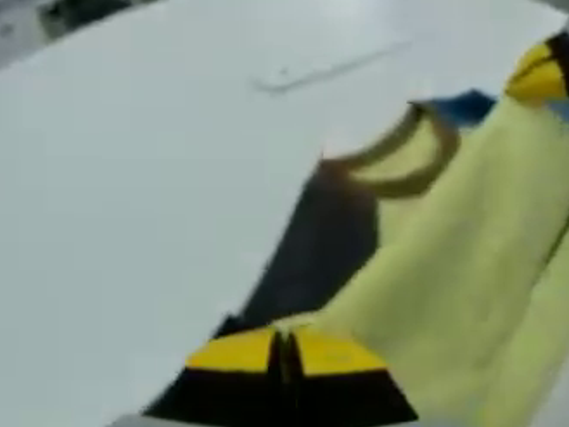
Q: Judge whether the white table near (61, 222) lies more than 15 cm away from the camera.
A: yes
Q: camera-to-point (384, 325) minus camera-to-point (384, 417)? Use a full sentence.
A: The depth offset of point (384, 325) relative to point (384, 417) is 6.5 cm.
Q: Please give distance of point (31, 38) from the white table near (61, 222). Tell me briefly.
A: Straight-line distance, point (31, 38) to the white table near (61, 222): 197.3 cm.
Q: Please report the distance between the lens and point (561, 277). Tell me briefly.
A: Along the camera's viewing axis, point (561, 277) is 16.7 cm out.
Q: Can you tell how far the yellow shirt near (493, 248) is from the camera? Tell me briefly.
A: The depth at the yellow shirt near (493, 248) is 17.0 cm.
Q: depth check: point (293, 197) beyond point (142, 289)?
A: yes
